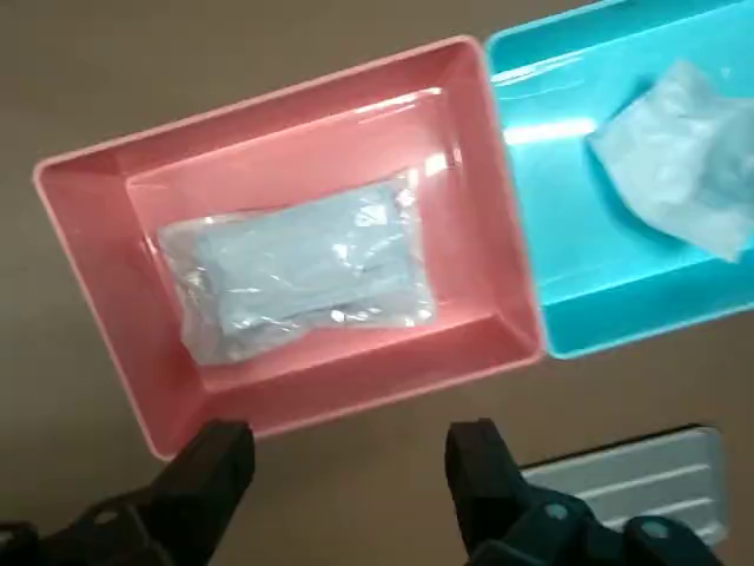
- Please report the distance between the lens and the pink plastic box @ (415, 111). Use centimetres. Leave out the unit.
= 40.2
- Please report the distance between the lens and the blue plastic box @ (619, 282). Use centimetres. Leave out the unit.
= 43.9
- Please report the distance between the lens and the grey ribbed plate. Use centimetres. Leave out the unit.
= 47.9
- Can I get the width of the pink plastic box @ (415, 111), in centimetres? Leave out the unit.
= 32.4
- Estimate the real-world distance between the grey ribbed plate @ (668, 474) and the pink plastic box @ (415, 111). Use centimetres. Leave out the unit.
= 45.5
